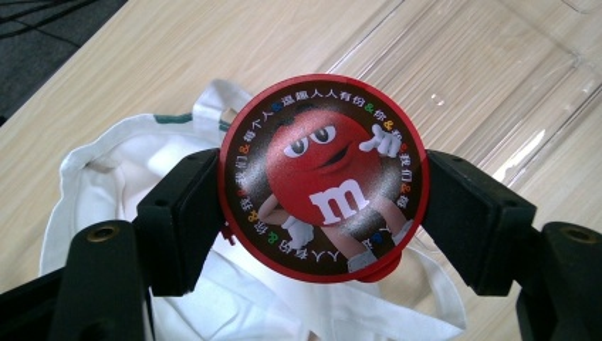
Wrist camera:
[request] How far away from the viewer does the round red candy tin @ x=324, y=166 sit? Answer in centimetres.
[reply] Around 9.2 cm.
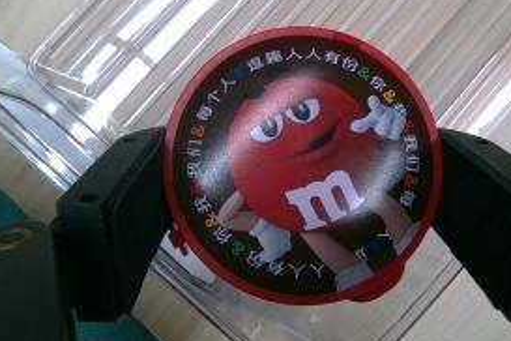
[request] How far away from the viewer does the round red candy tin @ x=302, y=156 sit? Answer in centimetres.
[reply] Around 9.0 cm.
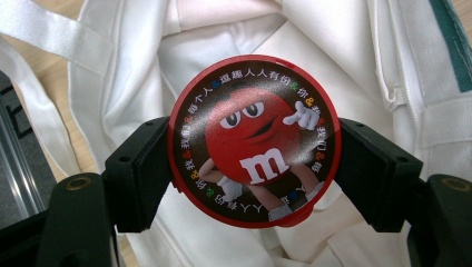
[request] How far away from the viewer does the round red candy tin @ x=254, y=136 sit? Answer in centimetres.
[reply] Around 8.9 cm.
